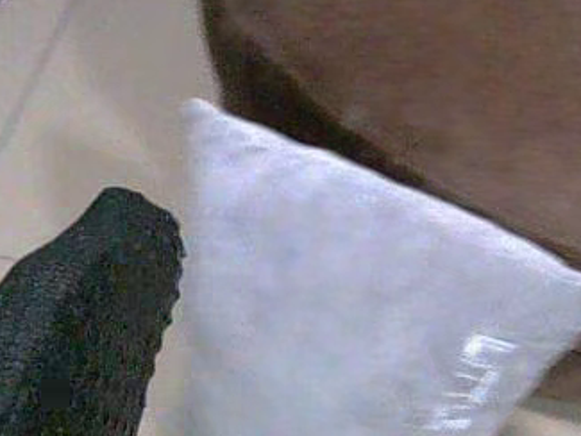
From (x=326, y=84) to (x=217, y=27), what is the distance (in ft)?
0.435

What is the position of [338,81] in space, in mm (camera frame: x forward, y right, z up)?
(495, 34, 95)

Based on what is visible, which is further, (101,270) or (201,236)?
(201,236)

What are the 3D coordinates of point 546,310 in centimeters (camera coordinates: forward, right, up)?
(39.7, 14.4, -5.2)

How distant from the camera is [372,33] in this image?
492 mm

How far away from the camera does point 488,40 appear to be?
0.474m

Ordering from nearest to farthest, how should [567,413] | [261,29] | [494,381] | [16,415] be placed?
1. [16,415]
2. [494,381]
3. [261,29]
4. [567,413]

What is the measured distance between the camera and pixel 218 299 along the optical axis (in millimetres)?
507

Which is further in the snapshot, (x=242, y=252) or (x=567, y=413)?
(x=567, y=413)

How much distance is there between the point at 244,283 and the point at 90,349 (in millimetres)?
419

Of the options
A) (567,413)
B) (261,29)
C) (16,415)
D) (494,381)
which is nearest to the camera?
(16,415)

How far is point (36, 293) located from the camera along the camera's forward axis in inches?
2.91

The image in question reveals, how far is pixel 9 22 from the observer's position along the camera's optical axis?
1.052 meters

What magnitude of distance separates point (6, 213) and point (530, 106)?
0.662 metres

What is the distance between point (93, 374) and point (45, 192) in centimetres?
87.4

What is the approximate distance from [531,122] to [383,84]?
0.334 ft

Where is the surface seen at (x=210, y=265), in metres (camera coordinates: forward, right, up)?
(0.502, -0.054, -0.032)

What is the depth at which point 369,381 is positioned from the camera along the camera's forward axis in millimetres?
460

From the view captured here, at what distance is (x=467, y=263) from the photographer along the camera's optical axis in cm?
41.4

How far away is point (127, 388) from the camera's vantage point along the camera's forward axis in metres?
0.087

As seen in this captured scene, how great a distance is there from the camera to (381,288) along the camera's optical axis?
0.453 m

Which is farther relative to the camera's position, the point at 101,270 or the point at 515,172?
the point at 515,172

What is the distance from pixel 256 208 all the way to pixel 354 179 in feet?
0.226
